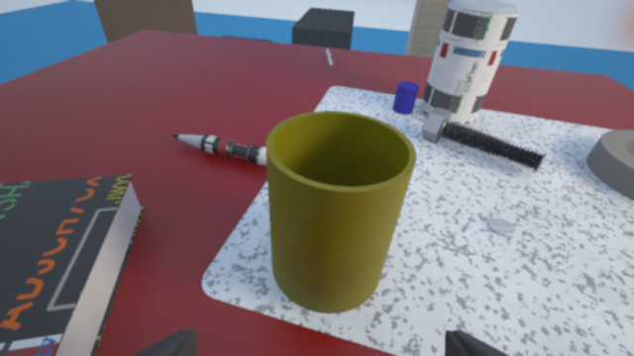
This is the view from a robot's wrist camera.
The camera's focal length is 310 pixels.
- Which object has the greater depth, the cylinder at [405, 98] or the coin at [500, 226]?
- That would be the cylinder.
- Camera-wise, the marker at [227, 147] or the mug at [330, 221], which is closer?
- The mug is nearer.
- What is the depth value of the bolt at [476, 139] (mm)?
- The camera is 296 mm from the bolt at [476, 139].
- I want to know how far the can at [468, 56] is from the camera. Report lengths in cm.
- About 30.9 cm.
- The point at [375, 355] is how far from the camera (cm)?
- Close to 15.4 cm.
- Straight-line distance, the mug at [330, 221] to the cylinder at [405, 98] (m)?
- I'd say 0.277 m.
